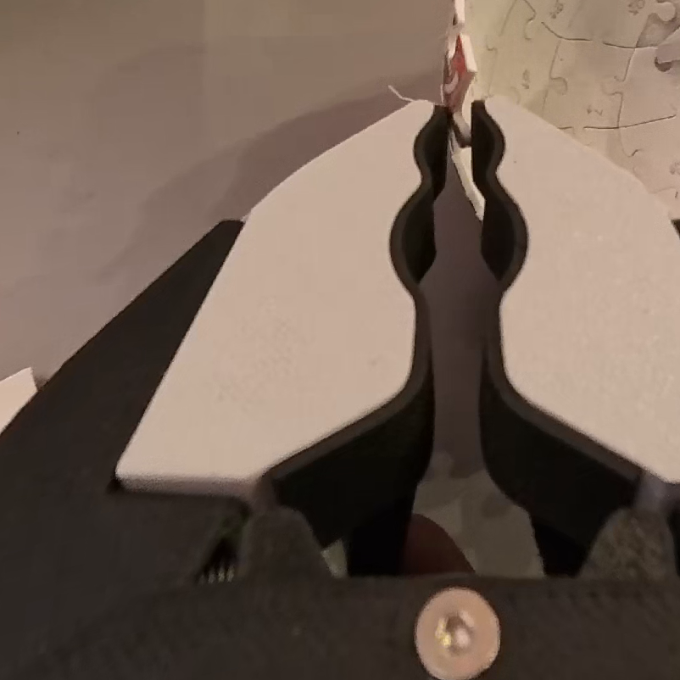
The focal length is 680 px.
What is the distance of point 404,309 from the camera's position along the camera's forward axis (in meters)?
0.082

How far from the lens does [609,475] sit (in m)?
0.066

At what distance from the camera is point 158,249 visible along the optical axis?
0.602 ft

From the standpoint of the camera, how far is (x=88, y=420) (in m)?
0.078

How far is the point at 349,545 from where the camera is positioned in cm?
16.7

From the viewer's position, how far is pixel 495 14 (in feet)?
0.460

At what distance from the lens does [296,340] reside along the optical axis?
0.081 metres

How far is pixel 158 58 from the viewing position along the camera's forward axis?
0.650 feet
